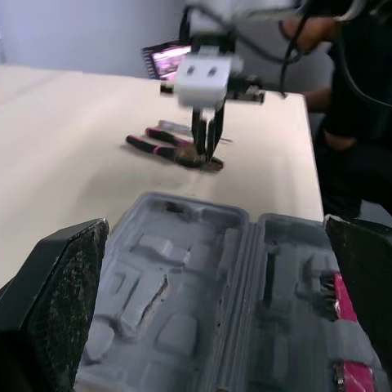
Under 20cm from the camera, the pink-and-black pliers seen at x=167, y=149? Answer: No
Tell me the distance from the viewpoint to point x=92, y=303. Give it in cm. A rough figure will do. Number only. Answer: 8
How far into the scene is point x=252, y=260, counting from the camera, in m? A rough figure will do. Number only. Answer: 0.27
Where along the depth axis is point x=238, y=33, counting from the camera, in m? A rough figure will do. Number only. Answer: 0.29
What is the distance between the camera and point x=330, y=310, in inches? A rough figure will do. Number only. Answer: 9
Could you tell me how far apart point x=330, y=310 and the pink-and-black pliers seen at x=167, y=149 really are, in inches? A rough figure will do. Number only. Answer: 11
